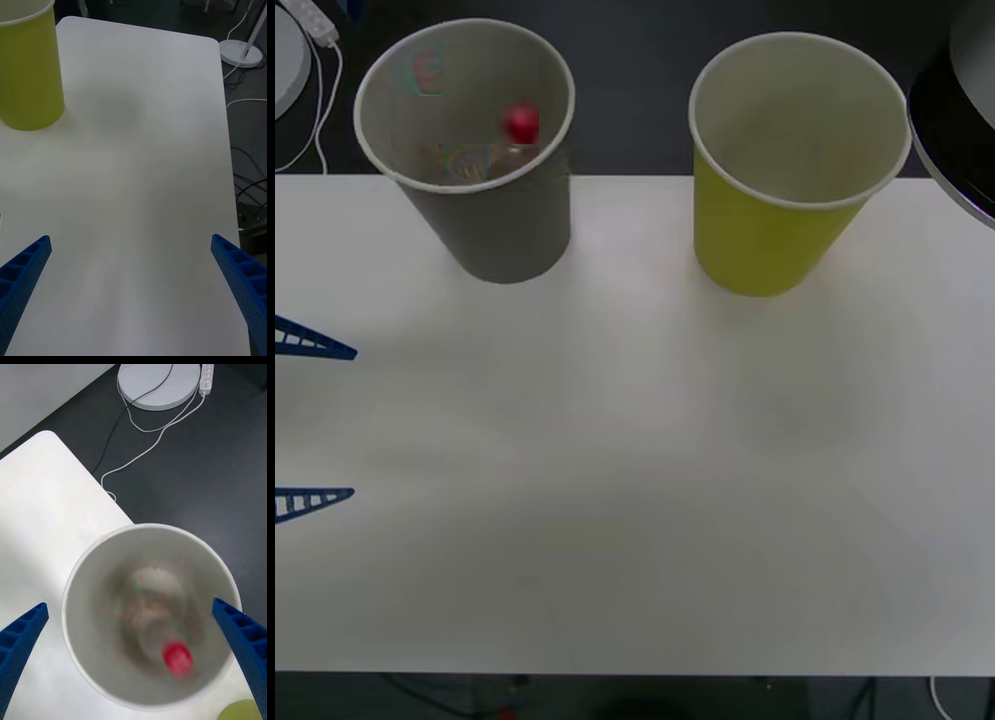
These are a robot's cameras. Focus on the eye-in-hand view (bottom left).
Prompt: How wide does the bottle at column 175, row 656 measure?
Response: 0.079 m

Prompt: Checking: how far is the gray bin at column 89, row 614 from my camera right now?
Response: 0.325 m

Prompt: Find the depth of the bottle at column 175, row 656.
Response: 0.303 m

